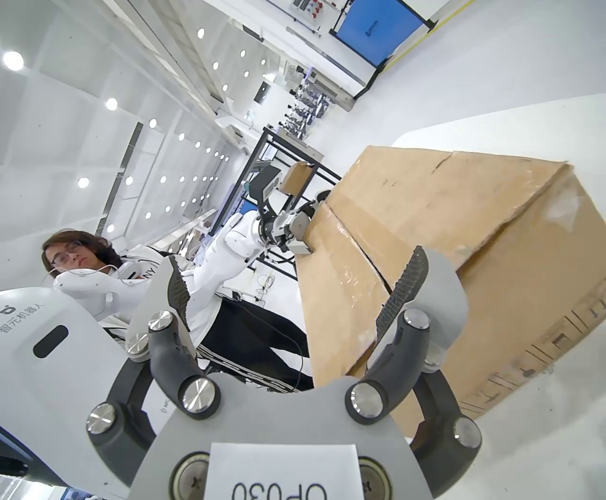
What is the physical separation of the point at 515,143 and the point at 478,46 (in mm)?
2125

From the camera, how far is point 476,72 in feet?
4.652

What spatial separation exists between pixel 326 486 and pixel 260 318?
1053mm

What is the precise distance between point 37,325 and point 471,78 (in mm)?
2402

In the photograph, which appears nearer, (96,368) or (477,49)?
(96,368)

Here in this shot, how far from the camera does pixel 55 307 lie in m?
0.384

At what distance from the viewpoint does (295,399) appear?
0.188ft

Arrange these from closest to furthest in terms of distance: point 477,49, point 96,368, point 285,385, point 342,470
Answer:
point 342,470
point 96,368
point 285,385
point 477,49

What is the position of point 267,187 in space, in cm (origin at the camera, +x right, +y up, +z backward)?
(-3.9, 9.8, -39.6)

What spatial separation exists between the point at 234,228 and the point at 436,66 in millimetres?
2699

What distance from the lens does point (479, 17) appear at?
164.0 cm

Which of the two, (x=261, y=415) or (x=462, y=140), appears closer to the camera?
(x=261, y=415)

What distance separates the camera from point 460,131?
0.419 m

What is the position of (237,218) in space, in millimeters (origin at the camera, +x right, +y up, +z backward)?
(-121, 58, -535)

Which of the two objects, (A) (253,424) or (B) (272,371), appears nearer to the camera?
(A) (253,424)

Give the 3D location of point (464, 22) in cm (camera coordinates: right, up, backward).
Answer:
(168.0, 210.4, -186.2)

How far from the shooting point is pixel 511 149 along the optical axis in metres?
0.305

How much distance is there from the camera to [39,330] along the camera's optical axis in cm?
34.2

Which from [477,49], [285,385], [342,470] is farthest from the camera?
[477,49]

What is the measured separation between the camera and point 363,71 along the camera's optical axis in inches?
151.85

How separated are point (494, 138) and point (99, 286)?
878 mm

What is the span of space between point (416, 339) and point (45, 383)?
495mm

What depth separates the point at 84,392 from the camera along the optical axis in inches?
13.41
